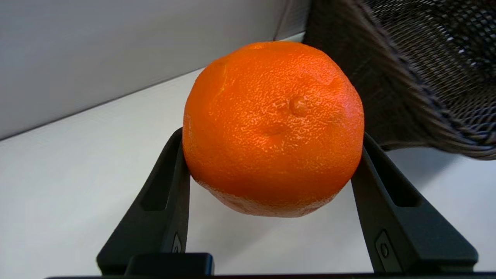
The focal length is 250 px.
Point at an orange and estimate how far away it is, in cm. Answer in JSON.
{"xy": [273, 127], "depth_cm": 7.5}
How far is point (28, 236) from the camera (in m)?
0.167
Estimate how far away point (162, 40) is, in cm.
19.9
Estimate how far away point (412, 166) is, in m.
0.254
